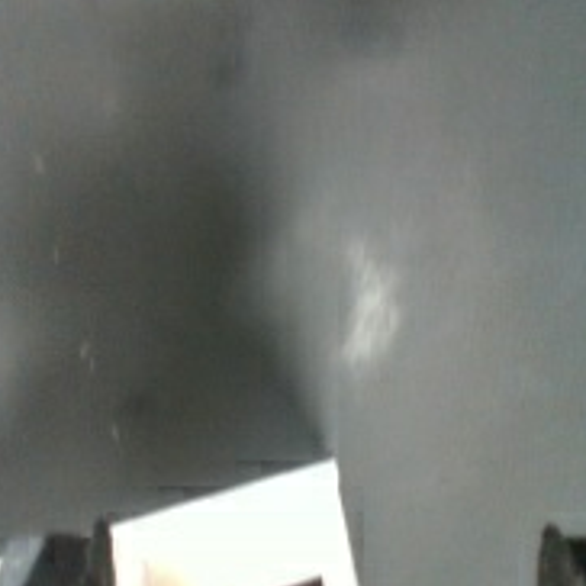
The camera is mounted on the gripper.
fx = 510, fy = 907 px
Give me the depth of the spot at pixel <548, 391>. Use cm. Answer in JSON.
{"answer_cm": 15.2}
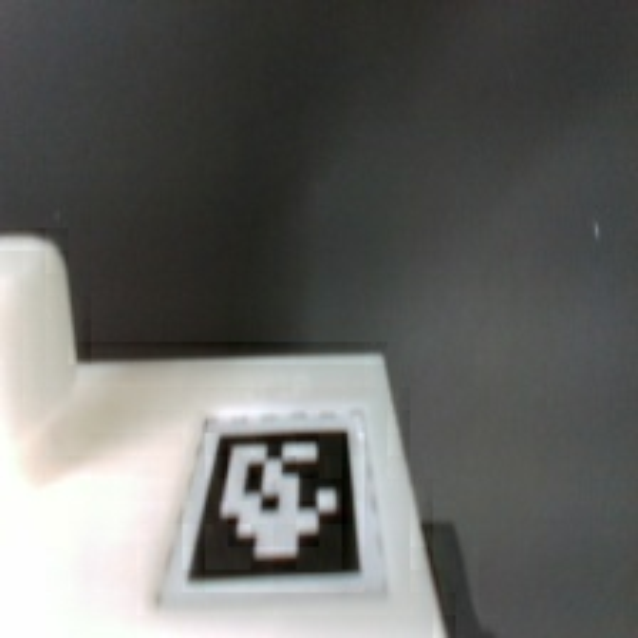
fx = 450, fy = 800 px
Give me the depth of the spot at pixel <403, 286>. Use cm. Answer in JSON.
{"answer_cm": 13.0}
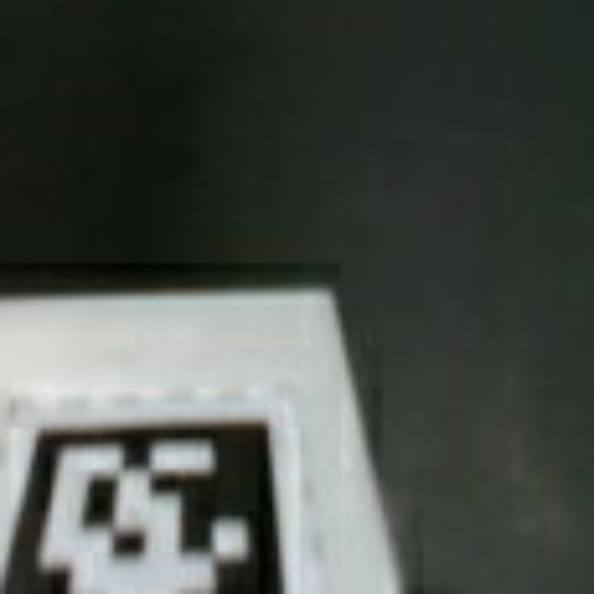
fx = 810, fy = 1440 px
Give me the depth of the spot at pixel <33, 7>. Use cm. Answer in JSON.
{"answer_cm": 11.9}
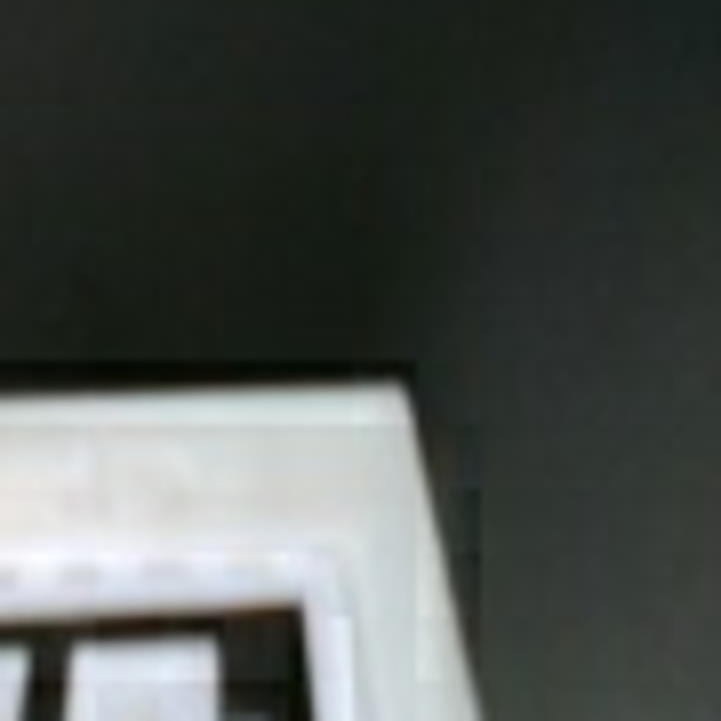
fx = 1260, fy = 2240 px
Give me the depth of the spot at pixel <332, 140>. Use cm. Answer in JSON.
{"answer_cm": 10.1}
